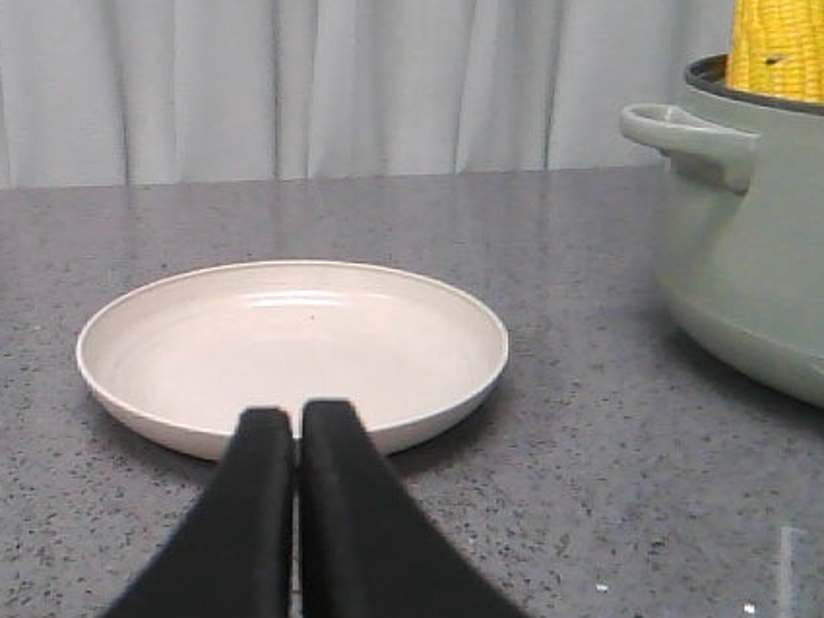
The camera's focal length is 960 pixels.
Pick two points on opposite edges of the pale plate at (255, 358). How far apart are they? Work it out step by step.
Physical size: about 18.9 cm
Edges: (80, 366), (507, 348)
Size in the image = sqrt((507 - 80)^2 + (366 - 348)^2) = 427 px
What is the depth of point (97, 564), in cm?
33.0
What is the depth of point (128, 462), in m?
0.393
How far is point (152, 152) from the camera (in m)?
0.834
